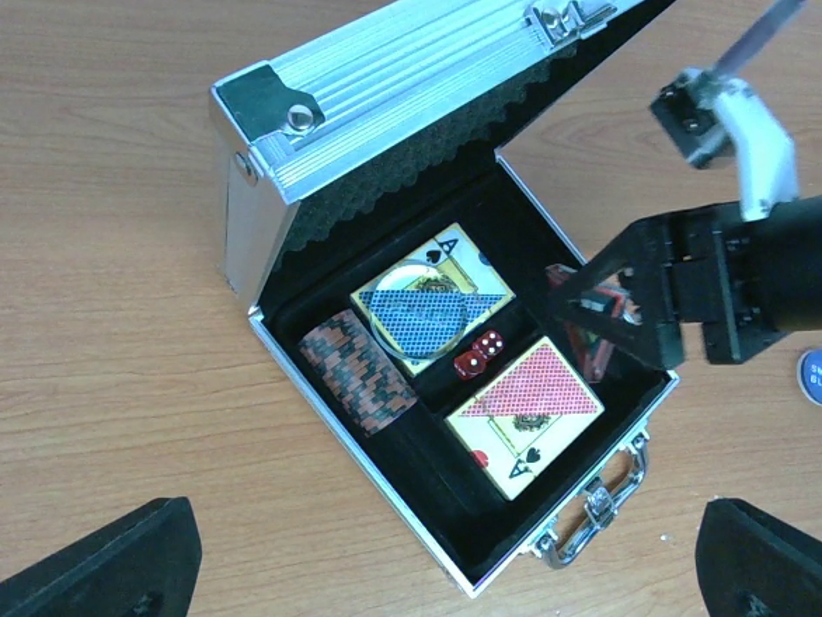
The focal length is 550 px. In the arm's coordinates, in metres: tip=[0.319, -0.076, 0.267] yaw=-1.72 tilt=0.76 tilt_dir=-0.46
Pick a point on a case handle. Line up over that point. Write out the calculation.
Case handle: pixel (603, 505)
Where the gripper would land: (329, 503)
Offset right in the image ~ 0.175 m
Offset up in the image ~ -0.001 m
Image right, in the arm's axes = (cos(yaw), sin(yaw)) = (cos(-1.72), sin(-1.72)) = (-0.149, -0.989)
Image up, in the arm's axes = (-sin(yaw), cos(yaw)) = (0.989, -0.149)
Move = offset right * image right + offset up * image up = 0.175 * (-0.149, -0.989) + (-0.001) * (0.989, -0.149) = (-0.027, -0.173) m
New position = tip + move = (0.319, -0.076) + (-0.027, -0.173) = (0.292, -0.249) m
Length of the move = sqrt((-0.027)**2 + (-0.173)**2) = 0.175 m
Lined up to begin with (within 0.02 m)? 0.175 >= 0.02, so no
